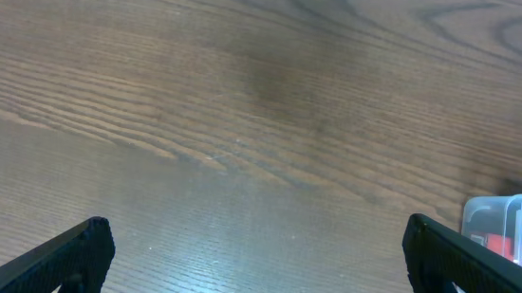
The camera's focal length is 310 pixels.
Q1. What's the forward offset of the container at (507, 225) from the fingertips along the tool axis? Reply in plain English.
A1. Measured along the approach axis, the fingertips are short of the container by 152 millimetres.

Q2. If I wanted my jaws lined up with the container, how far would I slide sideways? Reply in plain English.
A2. With respect to the gripper tips, the lateral displacement of the container is 249 millimetres to the right.

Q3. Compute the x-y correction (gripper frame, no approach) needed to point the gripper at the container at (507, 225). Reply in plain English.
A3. The in-plane displacement from the gripper axis to the container at (507, 225) amounts to 249 millimetres to the right and 148 millimetres down.

